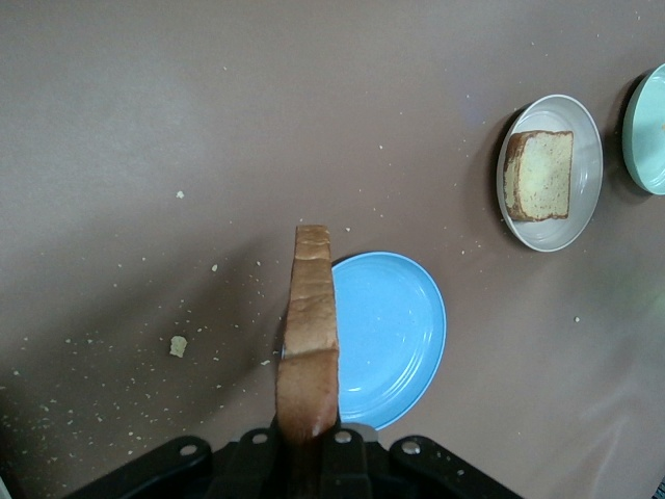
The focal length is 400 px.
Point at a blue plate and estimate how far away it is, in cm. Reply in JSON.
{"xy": [391, 312], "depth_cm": 44.5}
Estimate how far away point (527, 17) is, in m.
0.479
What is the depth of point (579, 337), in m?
0.621
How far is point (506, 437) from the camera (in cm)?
57.5
